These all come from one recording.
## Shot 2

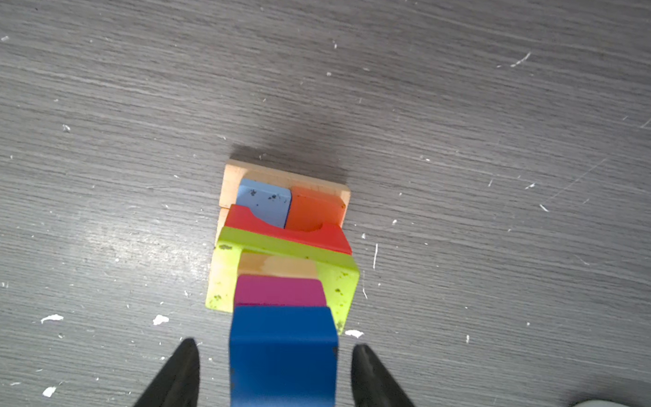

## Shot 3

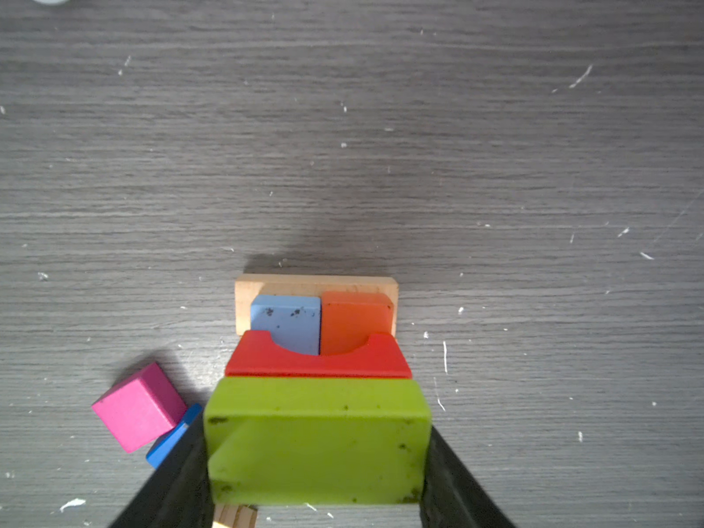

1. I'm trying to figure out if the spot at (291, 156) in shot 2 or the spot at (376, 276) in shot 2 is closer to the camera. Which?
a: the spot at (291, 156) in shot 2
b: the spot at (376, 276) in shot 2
a
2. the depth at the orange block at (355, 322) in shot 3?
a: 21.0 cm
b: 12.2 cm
b
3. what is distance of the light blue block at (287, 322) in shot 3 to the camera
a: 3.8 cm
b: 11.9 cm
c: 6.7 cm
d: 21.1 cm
b
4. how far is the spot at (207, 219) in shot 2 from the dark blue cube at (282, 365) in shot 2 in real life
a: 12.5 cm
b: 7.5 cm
a
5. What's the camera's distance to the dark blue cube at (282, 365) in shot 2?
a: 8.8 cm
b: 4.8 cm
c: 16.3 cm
a
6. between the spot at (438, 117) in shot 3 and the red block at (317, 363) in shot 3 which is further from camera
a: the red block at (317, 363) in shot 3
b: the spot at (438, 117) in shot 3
b
